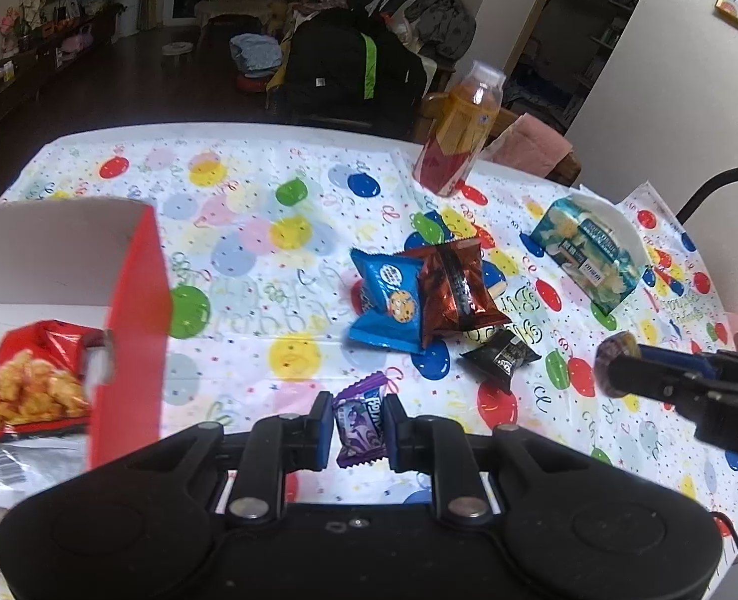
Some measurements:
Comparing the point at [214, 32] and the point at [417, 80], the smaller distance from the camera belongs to the point at [417, 80].
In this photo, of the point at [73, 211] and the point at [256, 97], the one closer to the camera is the point at [73, 211].
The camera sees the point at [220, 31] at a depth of 7.9 feet.
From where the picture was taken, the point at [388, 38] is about 4.9 feet away.
